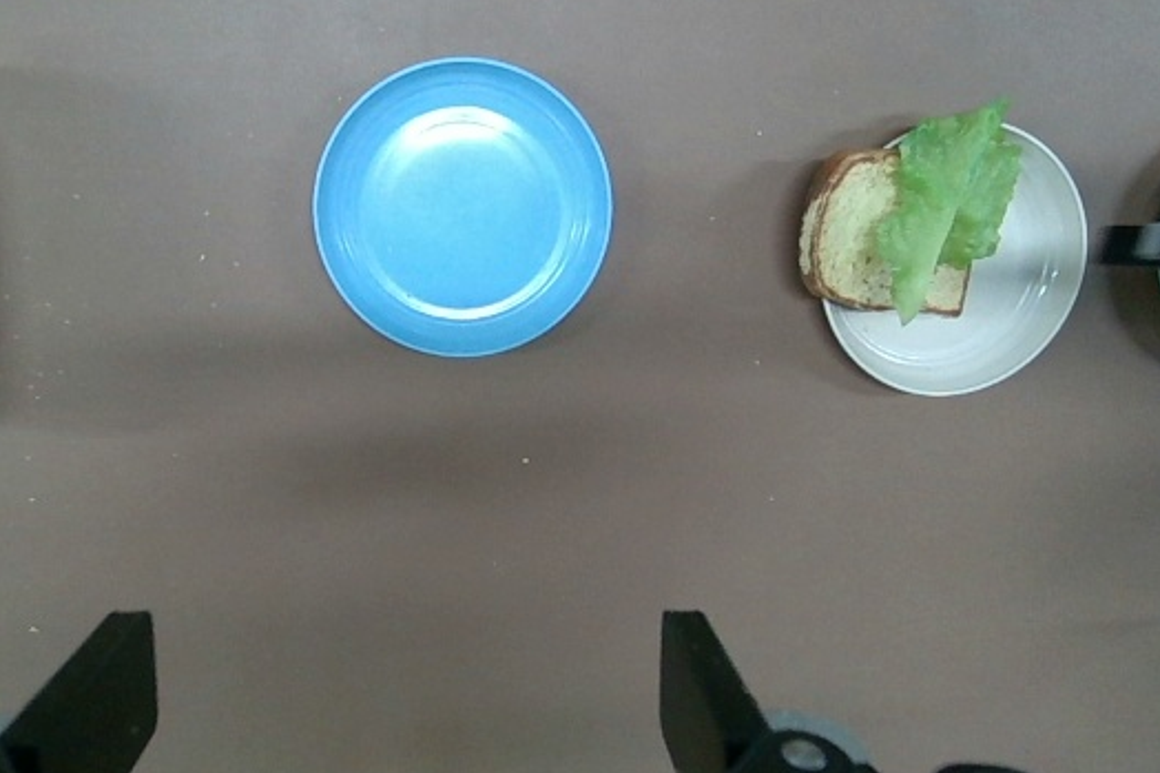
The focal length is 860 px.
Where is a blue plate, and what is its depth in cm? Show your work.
Pixel: (461, 182)
Edges: (315, 207), (612, 207)
Size in the image = 612 - 315 = 297 px
True size ≈ 19.9 cm
Depth = focal length · true size / size in the image = 860 · 19.9 / 297 = 57.6 cm
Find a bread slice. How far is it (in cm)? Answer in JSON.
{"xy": [844, 271], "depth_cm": 57.3}
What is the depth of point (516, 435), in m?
0.626
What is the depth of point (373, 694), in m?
0.653
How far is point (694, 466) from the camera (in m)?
0.641
